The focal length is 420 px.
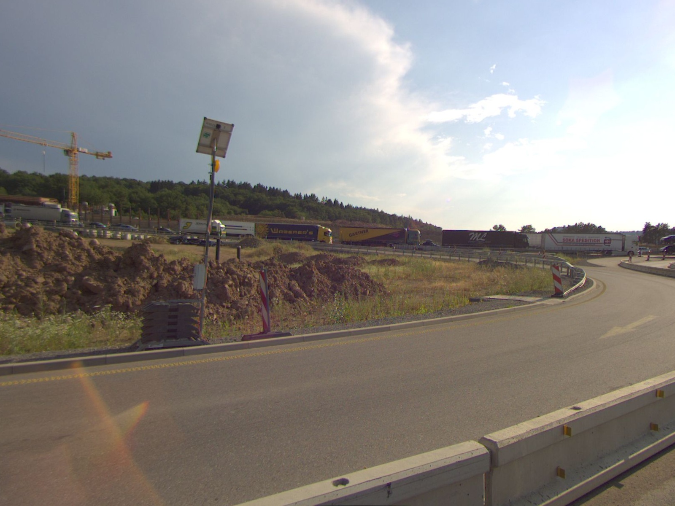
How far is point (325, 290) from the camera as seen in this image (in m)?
15.8

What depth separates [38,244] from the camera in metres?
11.8

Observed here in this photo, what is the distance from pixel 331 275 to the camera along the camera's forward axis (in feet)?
55.6

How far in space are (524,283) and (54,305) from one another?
57.4ft

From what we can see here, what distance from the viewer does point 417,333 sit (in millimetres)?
8028

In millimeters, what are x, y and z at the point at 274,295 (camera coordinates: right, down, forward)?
(-1930, 1261, 13037)

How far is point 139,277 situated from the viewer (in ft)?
37.7

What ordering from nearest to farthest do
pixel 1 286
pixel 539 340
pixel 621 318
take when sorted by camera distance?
pixel 539 340 → pixel 621 318 → pixel 1 286

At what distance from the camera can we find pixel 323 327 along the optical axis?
8.26m

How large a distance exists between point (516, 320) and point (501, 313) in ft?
3.12

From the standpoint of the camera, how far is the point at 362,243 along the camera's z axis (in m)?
71.9

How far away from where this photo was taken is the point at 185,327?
22.8 ft

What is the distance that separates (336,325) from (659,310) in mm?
9443

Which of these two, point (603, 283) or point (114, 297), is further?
point (603, 283)

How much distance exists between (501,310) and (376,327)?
457 centimetres

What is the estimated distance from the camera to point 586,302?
1319cm

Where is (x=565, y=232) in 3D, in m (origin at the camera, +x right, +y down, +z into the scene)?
(43.32, -3.71, 76.14)

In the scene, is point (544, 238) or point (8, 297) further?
point (544, 238)

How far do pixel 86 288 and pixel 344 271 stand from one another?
8977 millimetres

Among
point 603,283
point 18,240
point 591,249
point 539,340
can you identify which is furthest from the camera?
point 591,249

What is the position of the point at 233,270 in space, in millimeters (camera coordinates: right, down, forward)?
(-3075, 509, 12609)

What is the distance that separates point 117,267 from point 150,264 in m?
0.92

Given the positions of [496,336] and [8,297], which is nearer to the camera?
[496,336]
